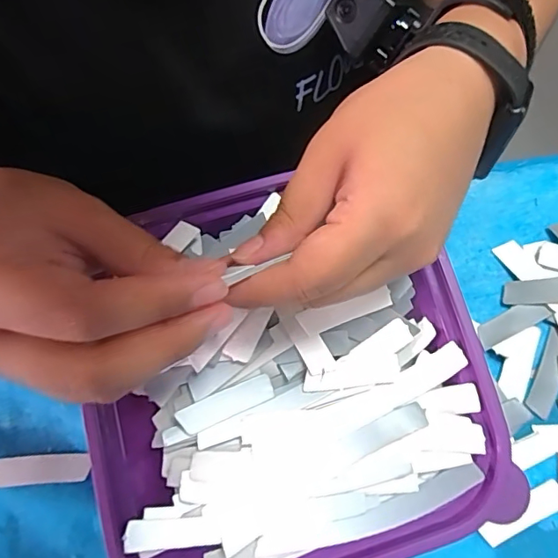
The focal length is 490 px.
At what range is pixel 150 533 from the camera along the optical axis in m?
0.233

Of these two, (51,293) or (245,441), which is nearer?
(51,293)

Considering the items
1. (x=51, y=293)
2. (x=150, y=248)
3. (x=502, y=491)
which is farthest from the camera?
(x=502, y=491)

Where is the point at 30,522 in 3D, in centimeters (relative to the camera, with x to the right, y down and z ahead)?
(-12.3, 12.0, 27.2)

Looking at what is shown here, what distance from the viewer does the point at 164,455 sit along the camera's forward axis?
249 mm

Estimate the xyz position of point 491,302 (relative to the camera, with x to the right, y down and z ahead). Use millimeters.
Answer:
(122, 13, 275)

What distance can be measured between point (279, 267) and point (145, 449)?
0.130 meters

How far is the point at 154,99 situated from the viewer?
257 millimetres

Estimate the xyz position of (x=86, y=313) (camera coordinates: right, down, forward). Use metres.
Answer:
(-0.054, 0.009, 0.146)

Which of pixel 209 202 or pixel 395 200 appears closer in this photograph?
pixel 395 200

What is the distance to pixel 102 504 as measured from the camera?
0.232 m

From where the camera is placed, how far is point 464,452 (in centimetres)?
23.0

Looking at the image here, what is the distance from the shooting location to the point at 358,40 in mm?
232

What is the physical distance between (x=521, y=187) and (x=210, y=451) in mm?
225

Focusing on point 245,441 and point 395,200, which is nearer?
point 395,200

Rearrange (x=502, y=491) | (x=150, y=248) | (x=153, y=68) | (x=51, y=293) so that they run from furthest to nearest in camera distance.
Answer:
1. (x=153, y=68)
2. (x=502, y=491)
3. (x=150, y=248)
4. (x=51, y=293)

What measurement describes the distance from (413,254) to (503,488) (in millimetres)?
125

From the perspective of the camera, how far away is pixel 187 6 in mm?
231

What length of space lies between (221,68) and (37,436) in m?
0.216

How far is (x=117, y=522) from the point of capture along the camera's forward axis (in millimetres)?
232

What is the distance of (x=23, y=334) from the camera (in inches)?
6.10

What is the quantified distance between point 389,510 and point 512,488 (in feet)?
0.183

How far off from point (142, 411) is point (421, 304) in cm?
14.8
